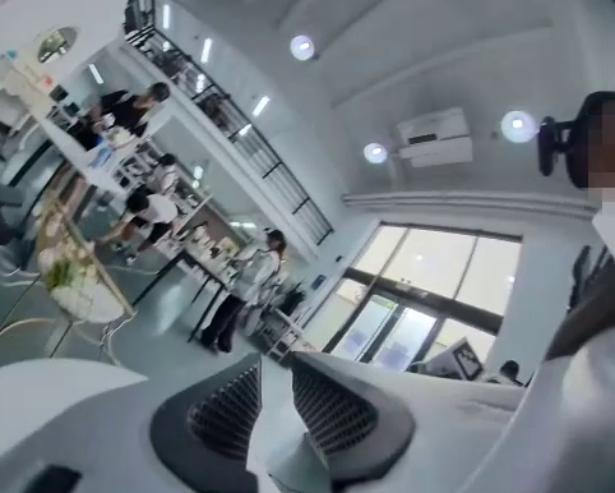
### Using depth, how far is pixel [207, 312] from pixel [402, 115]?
521cm

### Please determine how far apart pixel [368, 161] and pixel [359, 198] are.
108cm

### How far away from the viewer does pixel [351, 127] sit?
472cm

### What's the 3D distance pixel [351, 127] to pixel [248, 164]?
290cm

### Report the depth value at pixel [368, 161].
523cm

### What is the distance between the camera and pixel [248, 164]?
399cm

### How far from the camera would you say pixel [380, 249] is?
469cm

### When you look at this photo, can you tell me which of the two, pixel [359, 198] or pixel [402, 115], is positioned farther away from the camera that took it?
pixel [359, 198]

